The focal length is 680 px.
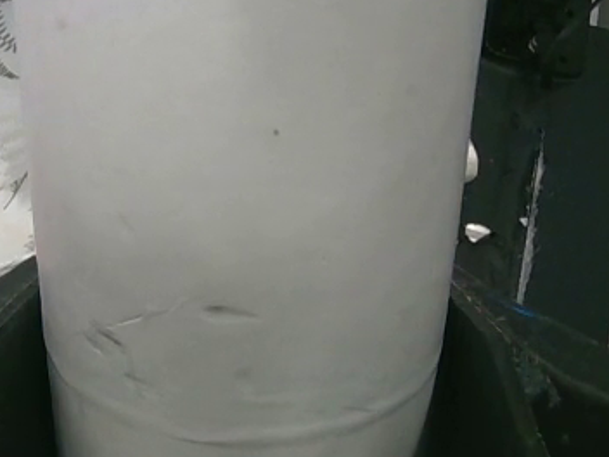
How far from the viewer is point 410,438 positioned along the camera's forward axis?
106 mm

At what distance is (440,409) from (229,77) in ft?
0.266

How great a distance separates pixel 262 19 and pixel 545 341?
0.058 m

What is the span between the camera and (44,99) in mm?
80

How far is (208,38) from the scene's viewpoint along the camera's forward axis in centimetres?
6.7

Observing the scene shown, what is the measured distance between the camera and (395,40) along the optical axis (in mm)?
73

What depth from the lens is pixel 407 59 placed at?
75 mm

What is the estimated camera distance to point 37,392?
0.111m

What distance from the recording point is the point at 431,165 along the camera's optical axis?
85 mm

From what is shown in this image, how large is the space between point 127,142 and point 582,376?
0.189ft

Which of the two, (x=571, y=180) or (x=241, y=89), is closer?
(x=241, y=89)

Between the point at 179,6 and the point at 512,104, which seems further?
the point at 512,104

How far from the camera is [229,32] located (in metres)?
0.067

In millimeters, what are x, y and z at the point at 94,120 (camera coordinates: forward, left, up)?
(75, 24, 12)

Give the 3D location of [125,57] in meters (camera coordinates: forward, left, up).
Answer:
(0.070, 0.019, 0.018)

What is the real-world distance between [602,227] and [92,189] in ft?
1.377

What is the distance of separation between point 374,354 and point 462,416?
31 mm

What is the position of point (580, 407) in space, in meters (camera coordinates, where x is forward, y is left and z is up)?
(0.074, -0.029, -0.018)

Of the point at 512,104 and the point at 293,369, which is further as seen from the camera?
the point at 512,104

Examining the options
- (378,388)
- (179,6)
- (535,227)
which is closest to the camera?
(179,6)

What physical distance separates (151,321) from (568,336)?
0.187ft

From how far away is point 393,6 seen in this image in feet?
0.232

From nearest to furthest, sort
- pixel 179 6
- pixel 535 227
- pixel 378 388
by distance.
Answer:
pixel 179 6 → pixel 378 388 → pixel 535 227
